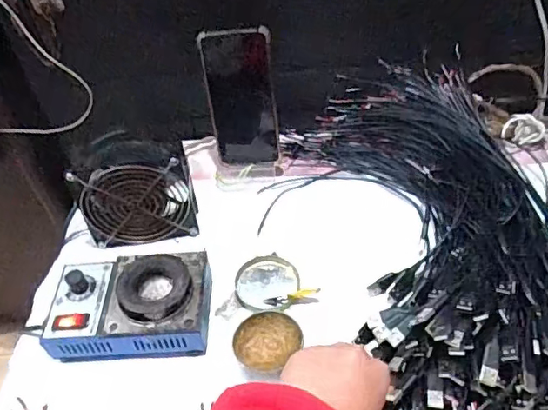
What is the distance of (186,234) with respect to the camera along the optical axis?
619 millimetres

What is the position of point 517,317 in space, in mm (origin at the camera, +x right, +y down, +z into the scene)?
(196, 91, 435)

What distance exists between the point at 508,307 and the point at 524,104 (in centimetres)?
33.4

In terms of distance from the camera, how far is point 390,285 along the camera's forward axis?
1.739 feet

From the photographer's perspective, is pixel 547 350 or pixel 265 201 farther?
pixel 265 201

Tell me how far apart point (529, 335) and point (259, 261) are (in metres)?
0.269

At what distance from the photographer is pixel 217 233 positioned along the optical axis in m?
0.617

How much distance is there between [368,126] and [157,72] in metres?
0.275

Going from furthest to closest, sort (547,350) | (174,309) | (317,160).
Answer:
1. (317,160)
2. (174,309)
3. (547,350)

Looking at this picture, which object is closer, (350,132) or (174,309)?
(174,309)

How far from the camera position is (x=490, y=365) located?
41.7cm

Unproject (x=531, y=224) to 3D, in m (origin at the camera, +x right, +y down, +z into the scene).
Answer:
(0.255, 0.019, 0.533)

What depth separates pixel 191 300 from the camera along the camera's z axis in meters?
0.509

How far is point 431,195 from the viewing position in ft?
1.982

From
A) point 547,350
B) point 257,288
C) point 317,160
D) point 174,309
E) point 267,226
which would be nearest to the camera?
point 547,350

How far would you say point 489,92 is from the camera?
0.675m

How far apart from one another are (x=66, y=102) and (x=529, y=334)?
595 mm

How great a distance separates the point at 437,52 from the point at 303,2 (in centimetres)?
17.5

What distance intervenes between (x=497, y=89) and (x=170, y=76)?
16.24 inches

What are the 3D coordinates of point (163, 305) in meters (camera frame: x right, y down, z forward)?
(-0.100, 0.091, 0.490)

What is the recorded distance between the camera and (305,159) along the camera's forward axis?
687mm

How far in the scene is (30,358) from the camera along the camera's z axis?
0.523 meters

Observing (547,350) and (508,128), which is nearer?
(547,350)
